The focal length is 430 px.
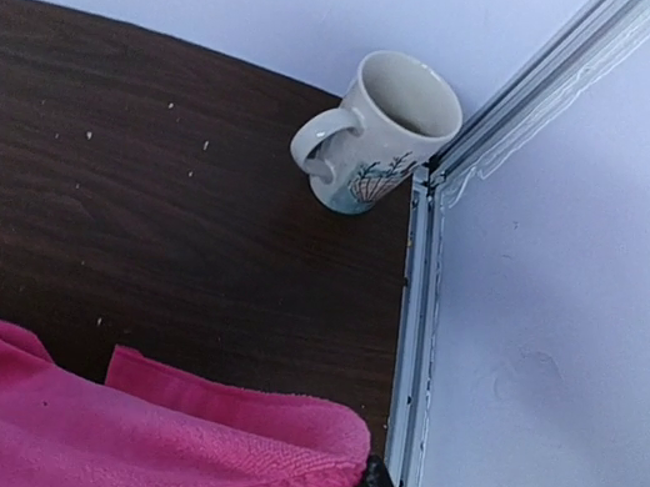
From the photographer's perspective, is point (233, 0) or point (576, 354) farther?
point (233, 0)

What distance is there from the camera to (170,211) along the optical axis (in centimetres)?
34.6

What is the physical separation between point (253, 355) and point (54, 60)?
36.3 centimetres

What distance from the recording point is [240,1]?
0.378 metres

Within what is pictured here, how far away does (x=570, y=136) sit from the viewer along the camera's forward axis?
0.326 metres

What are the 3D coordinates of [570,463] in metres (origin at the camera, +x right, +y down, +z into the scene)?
(0.162, 0.148, 0.223)

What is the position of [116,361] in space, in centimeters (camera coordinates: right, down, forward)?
(-15.5, 8.7, 28.1)

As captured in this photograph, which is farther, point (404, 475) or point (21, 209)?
point (404, 475)

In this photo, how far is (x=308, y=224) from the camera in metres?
0.389

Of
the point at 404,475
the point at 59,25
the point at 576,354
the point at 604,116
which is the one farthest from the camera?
the point at 59,25

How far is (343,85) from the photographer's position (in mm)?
456

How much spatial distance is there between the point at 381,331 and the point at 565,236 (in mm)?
179

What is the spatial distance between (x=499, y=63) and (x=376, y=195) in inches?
7.73

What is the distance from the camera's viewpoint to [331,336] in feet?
1.159

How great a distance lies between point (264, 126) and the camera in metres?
0.416

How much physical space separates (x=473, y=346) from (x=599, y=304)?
14.2 centimetres

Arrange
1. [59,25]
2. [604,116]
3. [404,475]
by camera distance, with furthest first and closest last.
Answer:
1. [59,25]
2. [404,475]
3. [604,116]

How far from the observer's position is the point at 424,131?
0.346m

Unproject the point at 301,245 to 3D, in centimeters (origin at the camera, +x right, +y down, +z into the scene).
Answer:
(-2.1, 0.2, 37.8)

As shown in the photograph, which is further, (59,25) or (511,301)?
(59,25)

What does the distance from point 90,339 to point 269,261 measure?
0.162 m

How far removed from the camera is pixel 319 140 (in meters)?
0.286

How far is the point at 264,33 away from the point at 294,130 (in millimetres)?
113
